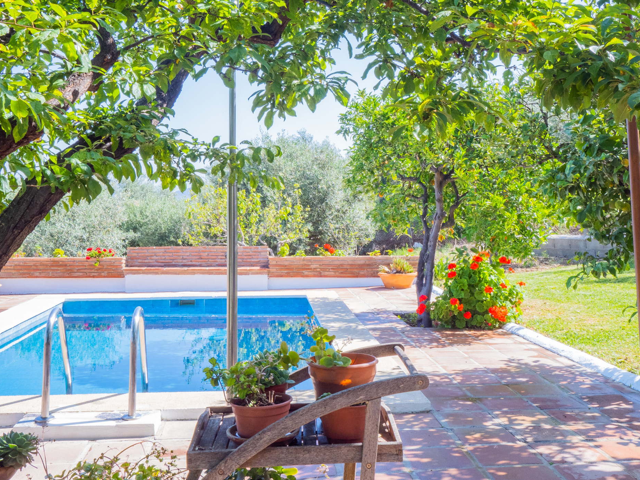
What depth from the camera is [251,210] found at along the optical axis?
1284cm

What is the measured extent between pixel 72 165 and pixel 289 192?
43.5ft

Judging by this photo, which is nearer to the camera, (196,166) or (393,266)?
(196,166)

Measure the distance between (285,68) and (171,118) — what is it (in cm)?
68

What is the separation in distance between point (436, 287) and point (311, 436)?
9.01 m

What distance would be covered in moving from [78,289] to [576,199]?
9768 millimetres

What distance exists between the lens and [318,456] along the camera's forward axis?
66.2 inches

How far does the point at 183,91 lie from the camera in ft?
9.12

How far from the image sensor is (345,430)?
1.72 meters

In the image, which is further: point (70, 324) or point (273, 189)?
point (70, 324)

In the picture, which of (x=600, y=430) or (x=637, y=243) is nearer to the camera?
(x=637, y=243)

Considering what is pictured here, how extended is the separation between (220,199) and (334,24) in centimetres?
1057

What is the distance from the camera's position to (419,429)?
3.89 m

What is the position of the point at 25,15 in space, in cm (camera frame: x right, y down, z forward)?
(-75, -57, 145)

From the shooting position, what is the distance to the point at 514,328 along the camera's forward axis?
7.02 meters

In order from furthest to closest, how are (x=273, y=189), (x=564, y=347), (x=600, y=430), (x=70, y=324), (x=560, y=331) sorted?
(x=70, y=324) → (x=560, y=331) → (x=564, y=347) → (x=600, y=430) → (x=273, y=189)

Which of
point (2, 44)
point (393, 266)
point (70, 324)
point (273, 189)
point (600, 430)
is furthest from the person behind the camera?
point (393, 266)

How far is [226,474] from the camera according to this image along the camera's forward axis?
1603 millimetres

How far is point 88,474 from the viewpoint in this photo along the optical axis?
7.04ft

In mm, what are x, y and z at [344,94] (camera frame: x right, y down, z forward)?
(88, -540, 2165)

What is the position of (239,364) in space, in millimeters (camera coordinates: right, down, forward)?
(-265, 407, 1867)

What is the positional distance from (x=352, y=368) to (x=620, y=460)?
2359mm

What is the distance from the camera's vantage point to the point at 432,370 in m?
5.35
